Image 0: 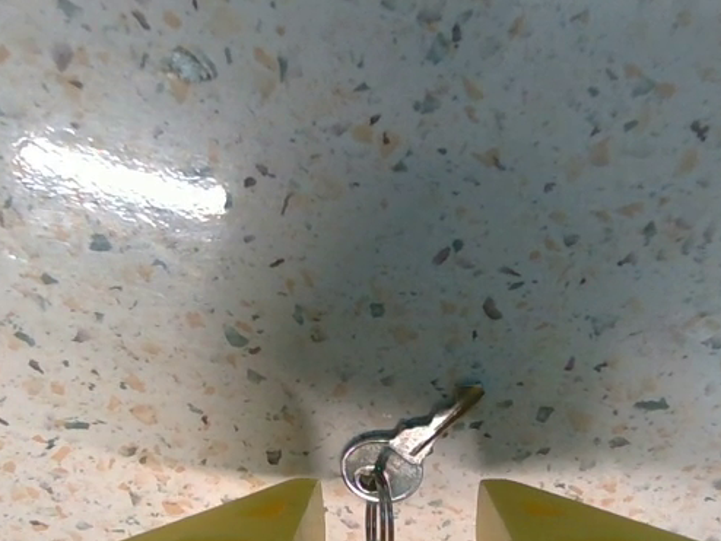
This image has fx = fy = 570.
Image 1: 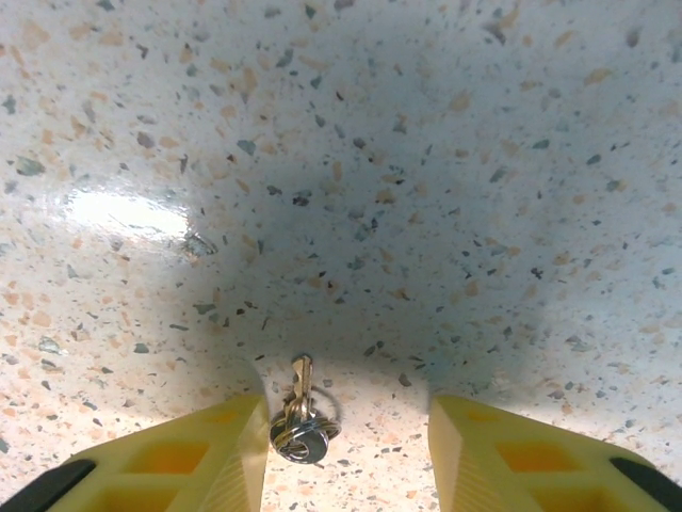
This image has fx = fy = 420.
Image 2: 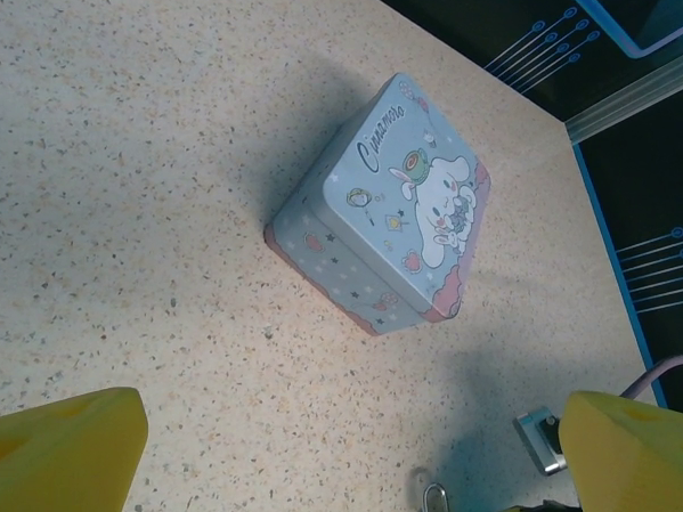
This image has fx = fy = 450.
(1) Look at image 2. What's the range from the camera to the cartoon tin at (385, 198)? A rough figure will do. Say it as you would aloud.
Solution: Twelve inches
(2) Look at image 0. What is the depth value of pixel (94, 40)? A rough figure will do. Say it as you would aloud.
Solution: Three inches
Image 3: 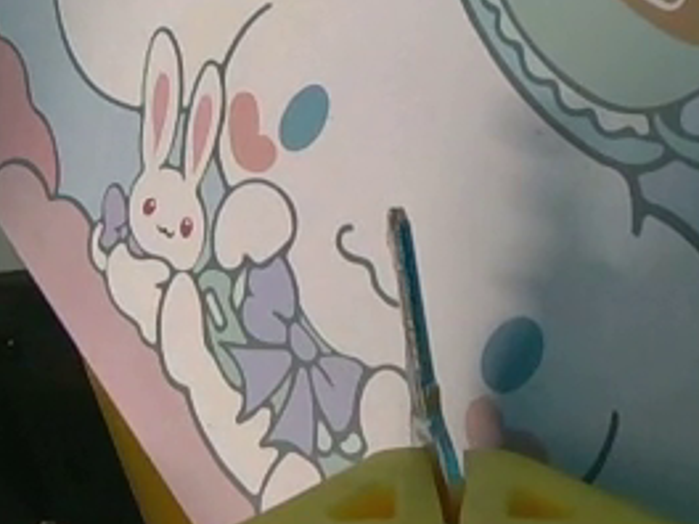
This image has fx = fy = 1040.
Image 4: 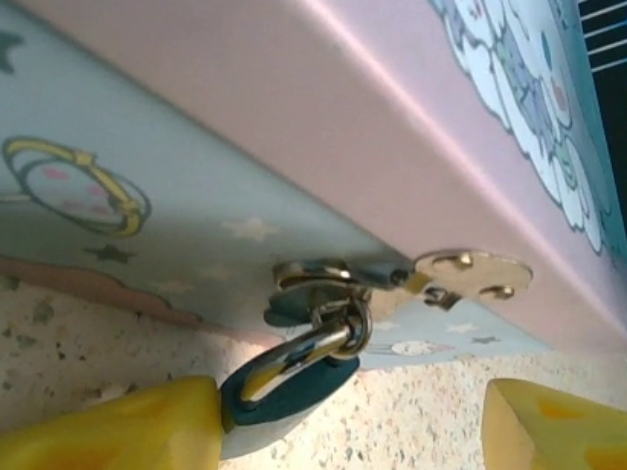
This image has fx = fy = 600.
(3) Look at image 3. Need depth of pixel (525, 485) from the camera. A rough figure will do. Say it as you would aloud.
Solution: Three inches
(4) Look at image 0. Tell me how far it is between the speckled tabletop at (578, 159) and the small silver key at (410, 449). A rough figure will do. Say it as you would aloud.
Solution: Two inches
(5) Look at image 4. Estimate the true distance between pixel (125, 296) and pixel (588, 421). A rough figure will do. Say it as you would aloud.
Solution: Three inches
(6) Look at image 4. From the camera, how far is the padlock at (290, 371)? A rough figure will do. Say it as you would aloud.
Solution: Four inches
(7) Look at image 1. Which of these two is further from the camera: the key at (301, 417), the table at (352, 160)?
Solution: The key
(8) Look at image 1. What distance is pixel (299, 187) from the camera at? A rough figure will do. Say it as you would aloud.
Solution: Three inches
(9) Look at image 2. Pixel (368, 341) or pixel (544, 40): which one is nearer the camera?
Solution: Pixel (368, 341)
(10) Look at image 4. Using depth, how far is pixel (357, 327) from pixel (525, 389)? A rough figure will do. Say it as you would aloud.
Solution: One inch
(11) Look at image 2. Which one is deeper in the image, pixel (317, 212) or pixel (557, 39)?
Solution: Pixel (557, 39)
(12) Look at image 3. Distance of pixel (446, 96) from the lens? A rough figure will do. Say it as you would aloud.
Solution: Four inches
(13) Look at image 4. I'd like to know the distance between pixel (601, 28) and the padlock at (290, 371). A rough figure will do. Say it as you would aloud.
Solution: Twenty-five inches
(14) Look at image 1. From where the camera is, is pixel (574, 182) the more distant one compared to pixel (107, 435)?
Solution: No
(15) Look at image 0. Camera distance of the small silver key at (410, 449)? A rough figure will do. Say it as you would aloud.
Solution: Four inches
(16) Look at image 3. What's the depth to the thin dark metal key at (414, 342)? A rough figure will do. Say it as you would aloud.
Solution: Four inches
